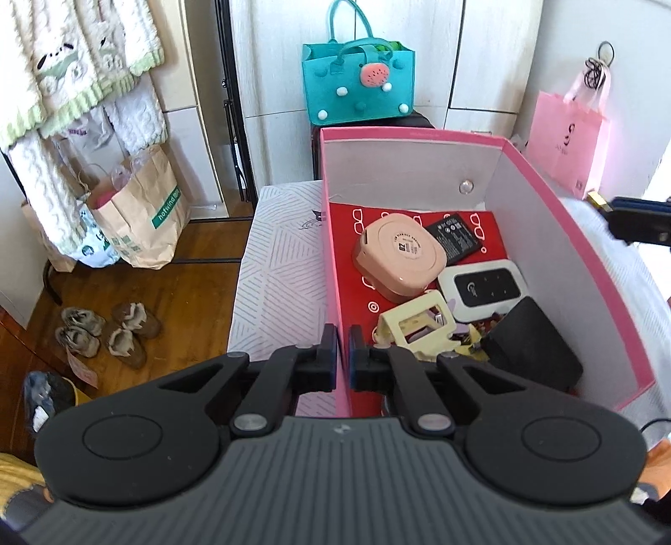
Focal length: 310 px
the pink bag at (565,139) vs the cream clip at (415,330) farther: The pink bag.
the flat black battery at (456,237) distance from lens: 31.1 centimeters.
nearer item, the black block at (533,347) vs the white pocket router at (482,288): The black block.
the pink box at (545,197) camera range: 24.2 centimeters.
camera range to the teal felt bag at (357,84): 71.0 centimeters.
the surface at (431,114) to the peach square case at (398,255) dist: 96.2 centimeters.
